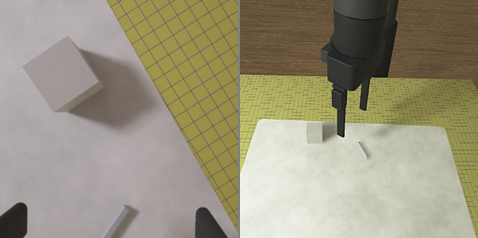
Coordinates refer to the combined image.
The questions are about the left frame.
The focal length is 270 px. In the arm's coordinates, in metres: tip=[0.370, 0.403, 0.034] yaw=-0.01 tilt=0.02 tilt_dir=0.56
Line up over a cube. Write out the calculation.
Cube: pixel (63, 76)
Where the gripper would land: (119, 182)
Gap right in the picture ≈ -0.031 m
Gap up in the picture ≈ 0.067 m
Picture right, in the arm's axes = (cos(yaw), sin(yaw)) = (cos(-0.01), sin(-0.01)) = (1.000, -0.010)
Picture up, in the arm's axes = (-sin(yaw), cos(yaw)) = (0.010, 1.000)
Move = gap right × picture right + gap up × picture up = -0.031 × (1.000, -0.010) + 0.067 × (0.010, 1.000) = (-0.030, 0.067) m
Goal = tip + move = (0.370, 0.403) + (-0.030, 0.067) = (0.340, 0.470) m
Distance to move = √((-0.030)² + 0.067²) = 0.073 m
Lined up before the move (within 0.02 m)? 0.073 ≥ 0.02, so no
